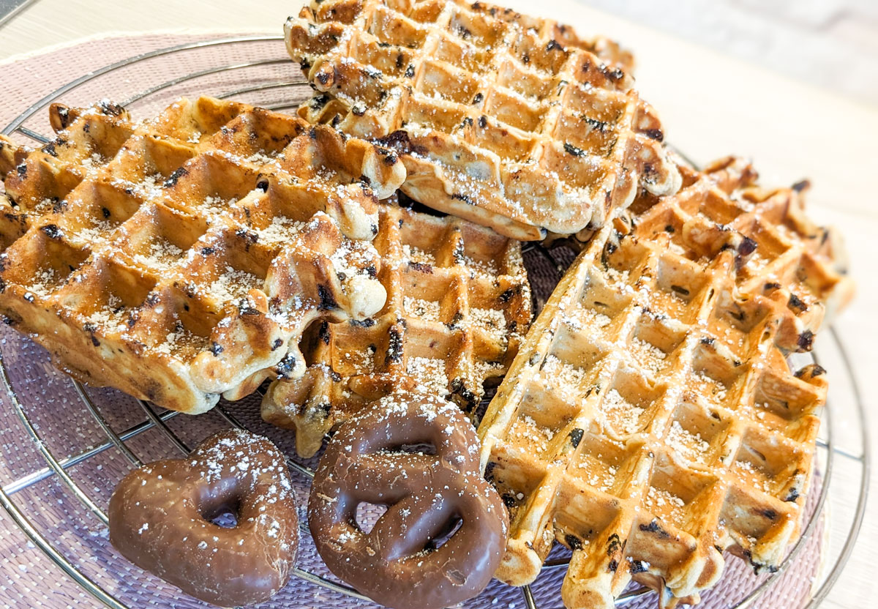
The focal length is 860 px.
- range the spot at pixel 211,271 to the golden brown waffle at 413,327 (cm): 6.6
- camera-to-golden brown waffle at 413,327 distance (cm): 28.2
- distance from camera to the spot at pixel 211,271 (cm): 26.2
- the spot at pixel 63,224 range from camera (cm): 26.5
- lens-to-spot at pixel 560,407 distance (cm): 27.3
- the spot at pixel 443,512 camera range (cm): 23.8
